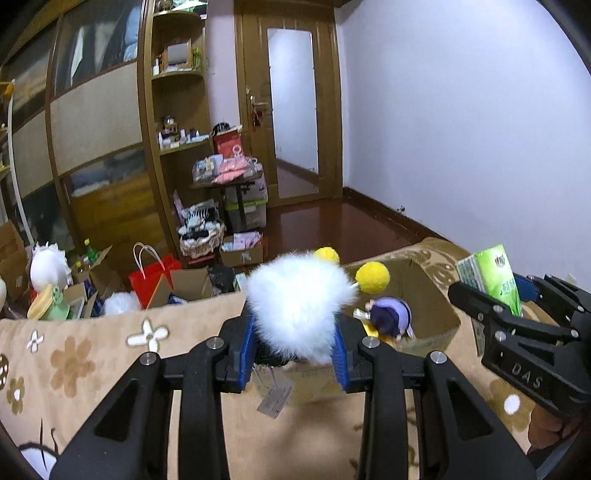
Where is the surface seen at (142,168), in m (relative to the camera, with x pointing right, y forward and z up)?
(-0.848, 1.040, 0.414)

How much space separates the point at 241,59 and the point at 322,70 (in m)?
0.71

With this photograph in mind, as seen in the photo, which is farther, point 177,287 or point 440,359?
point 177,287

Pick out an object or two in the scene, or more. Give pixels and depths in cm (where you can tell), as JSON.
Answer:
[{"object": "red paper bag", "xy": [155, 277], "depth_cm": 74.8}, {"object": "white fluffy plush toy", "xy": [295, 302], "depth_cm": 8.4}, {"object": "purple-haired doll", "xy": [392, 316], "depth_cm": 26.4}, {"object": "small loaded table", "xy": [232, 177], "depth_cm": 103.2}, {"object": "paper tag", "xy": [275, 401]}, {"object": "beige flowered cover", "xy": [73, 354]}]

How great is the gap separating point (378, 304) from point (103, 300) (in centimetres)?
114.1

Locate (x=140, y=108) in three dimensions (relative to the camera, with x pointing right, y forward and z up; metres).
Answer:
(-0.776, 0.821, 0.678)

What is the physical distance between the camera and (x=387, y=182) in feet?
5.38

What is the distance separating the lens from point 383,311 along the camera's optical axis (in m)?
0.27

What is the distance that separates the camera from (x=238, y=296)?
0.44 m

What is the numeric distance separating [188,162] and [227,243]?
0.58m

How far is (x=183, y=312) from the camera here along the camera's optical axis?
393 millimetres

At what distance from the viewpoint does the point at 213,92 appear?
139.0cm

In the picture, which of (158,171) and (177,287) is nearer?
(177,287)

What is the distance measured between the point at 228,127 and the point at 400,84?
1.27 meters

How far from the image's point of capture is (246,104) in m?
1.52

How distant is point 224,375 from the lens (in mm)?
64

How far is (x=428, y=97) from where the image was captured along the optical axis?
1011mm

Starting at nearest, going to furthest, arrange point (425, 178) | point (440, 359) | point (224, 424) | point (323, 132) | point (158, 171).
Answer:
point (440, 359)
point (224, 424)
point (158, 171)
point (425, 178)
point (323, 132)
